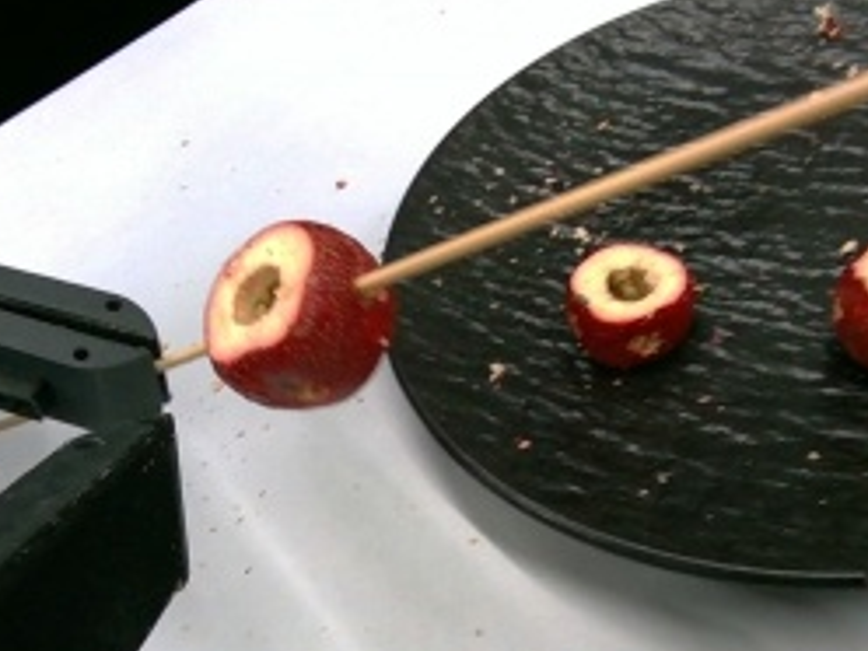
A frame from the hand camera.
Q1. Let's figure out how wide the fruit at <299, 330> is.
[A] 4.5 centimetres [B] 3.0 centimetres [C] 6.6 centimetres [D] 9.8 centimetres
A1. B

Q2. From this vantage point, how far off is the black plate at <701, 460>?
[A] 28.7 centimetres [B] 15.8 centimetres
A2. B

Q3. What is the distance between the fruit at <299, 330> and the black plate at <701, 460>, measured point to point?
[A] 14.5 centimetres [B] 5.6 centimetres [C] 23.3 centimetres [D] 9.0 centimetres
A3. D

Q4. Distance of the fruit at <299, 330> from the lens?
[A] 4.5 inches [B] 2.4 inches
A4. A

